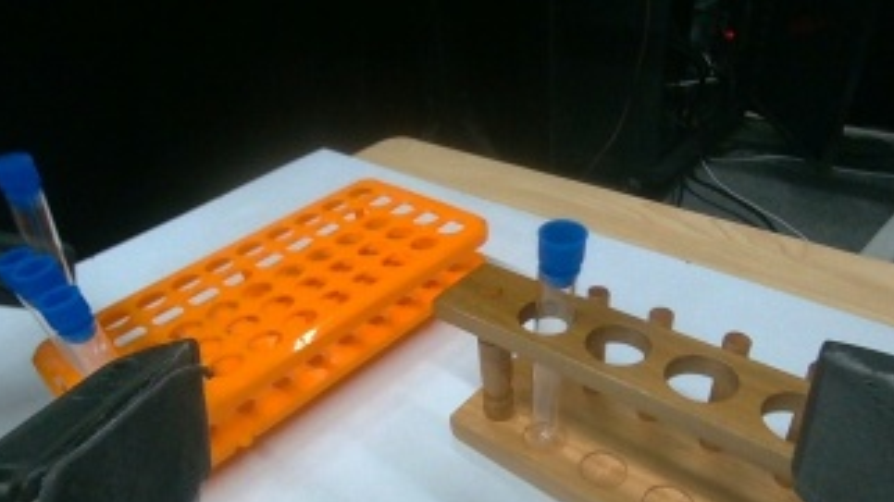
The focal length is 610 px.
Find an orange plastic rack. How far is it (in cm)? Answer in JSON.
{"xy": [306, 295], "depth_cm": 33.0}
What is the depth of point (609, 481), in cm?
25.2
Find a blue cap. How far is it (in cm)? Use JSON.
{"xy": [562, 234], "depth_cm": 20.3}
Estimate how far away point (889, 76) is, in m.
1.742
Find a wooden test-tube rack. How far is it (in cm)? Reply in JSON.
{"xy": [664, 461], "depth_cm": 25.5}
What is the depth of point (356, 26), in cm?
142.1
